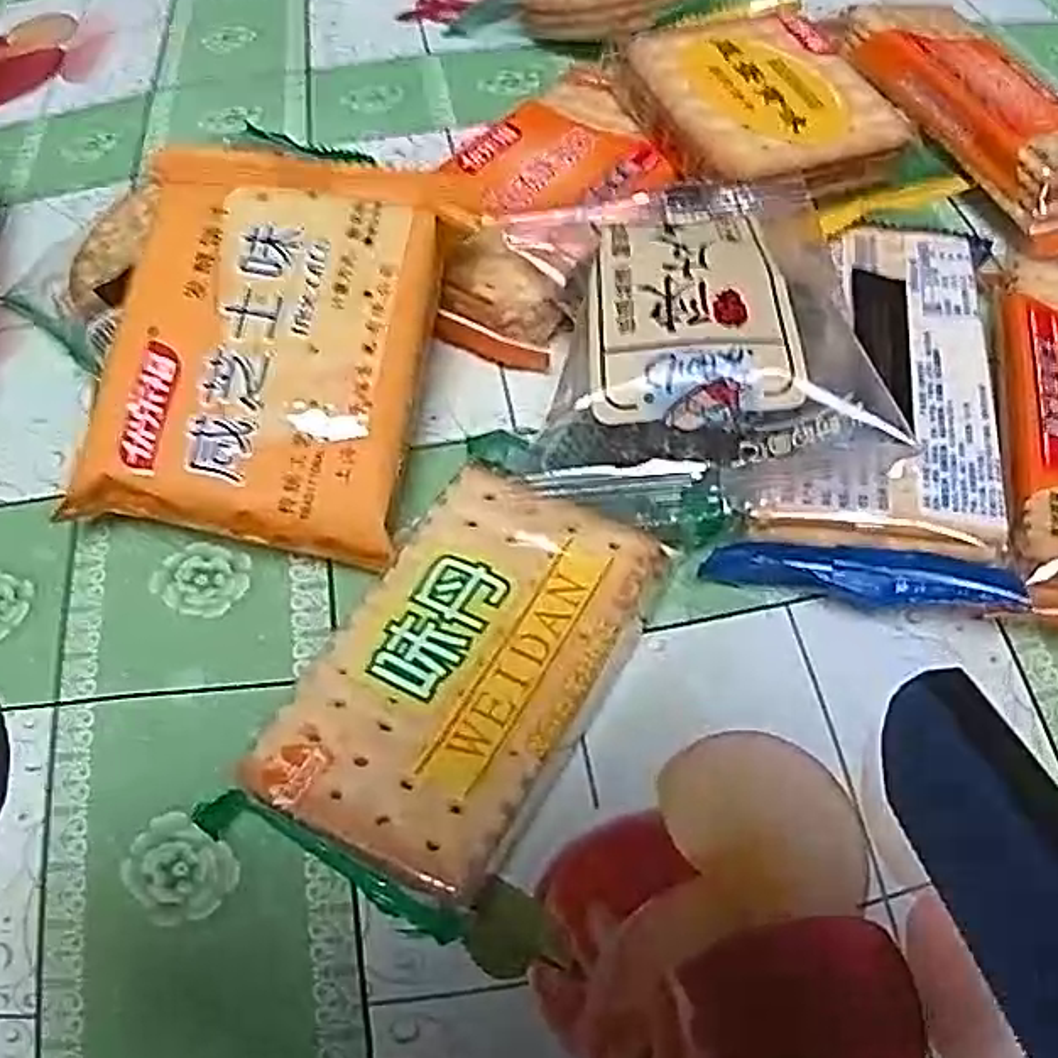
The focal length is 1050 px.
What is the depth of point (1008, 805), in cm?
7.8
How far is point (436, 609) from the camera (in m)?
0.192
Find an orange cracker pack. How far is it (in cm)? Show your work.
Pixel: (254, 401)
Endpoints: (121, 313), (417, 383)
Span in the image = √((417 − 121)² + (383 − 313)²) = 304 px
Real span ≈ 6.8 cm
Distance = focal length × real span / span in the image = 1050 × 6.8 / 304 = 23.5 cm
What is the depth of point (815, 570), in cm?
19.8
